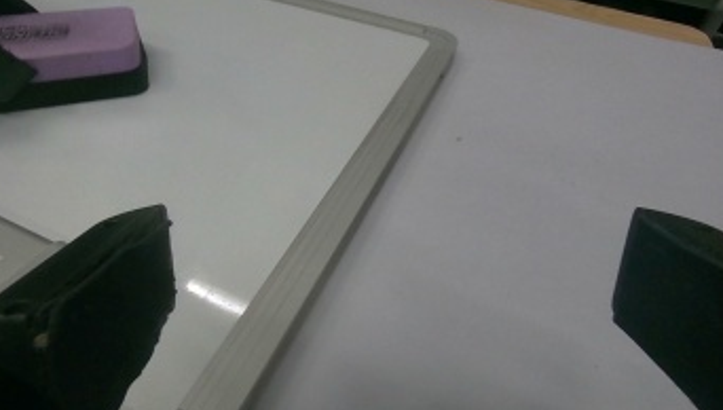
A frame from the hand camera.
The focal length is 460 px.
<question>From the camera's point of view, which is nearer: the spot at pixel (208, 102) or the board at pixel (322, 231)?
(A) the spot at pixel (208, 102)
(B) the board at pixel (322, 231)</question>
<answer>B</answer>
